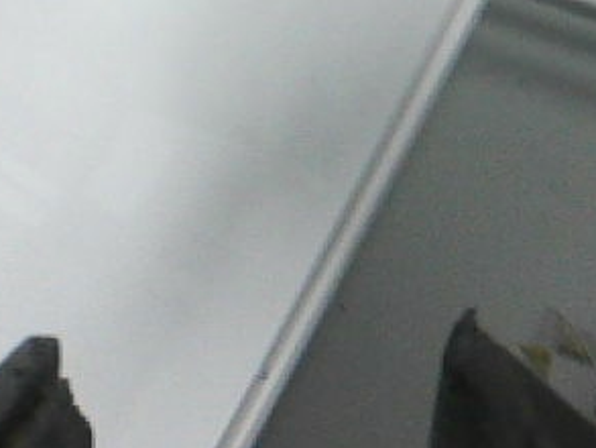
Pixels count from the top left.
1. Which has more distance from the camera: the point at (293, 31) or the point at (562, 296)?
point at (562, 296)
